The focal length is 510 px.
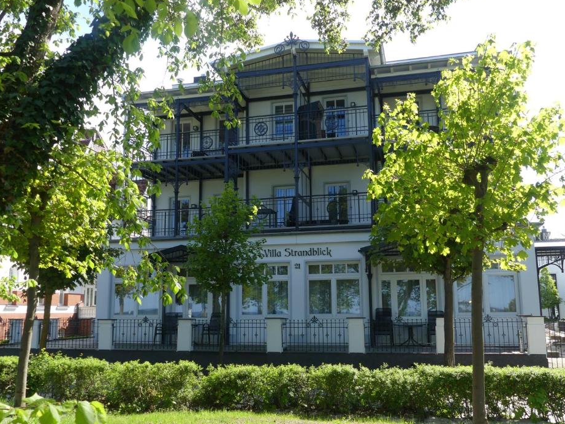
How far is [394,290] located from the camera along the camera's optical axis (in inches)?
719

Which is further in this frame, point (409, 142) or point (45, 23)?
point (409, 142)

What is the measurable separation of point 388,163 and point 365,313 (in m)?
11.1

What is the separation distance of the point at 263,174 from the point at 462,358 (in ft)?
35.4

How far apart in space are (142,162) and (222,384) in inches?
183

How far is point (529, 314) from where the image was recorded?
17.3 meters

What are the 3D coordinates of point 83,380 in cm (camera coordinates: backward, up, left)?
(-1035, -347, 411)

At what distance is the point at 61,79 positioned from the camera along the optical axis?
510 cm

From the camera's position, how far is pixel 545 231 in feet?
97.1

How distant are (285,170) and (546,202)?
14545mm

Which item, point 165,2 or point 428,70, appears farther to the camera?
point 428,70

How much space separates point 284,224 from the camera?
20268 millimetres

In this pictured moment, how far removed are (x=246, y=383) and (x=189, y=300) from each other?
1085 cm

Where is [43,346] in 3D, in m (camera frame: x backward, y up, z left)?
(-14.89, -4.01, 7.13)

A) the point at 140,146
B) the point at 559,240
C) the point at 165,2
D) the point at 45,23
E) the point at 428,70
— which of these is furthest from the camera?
the point at 559,240

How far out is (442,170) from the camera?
7.64 meters

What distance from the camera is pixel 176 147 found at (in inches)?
829

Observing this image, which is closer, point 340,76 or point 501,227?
point 501,227

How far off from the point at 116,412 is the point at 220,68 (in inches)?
258

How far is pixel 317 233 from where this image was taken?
729 inches

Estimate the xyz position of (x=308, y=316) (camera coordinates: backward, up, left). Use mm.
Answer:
(-18310, -3764, -938)

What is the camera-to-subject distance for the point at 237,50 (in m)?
8.82

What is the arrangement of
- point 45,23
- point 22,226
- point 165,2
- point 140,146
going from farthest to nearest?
point 22,226, point 140,146, point 45,23, point 165,2
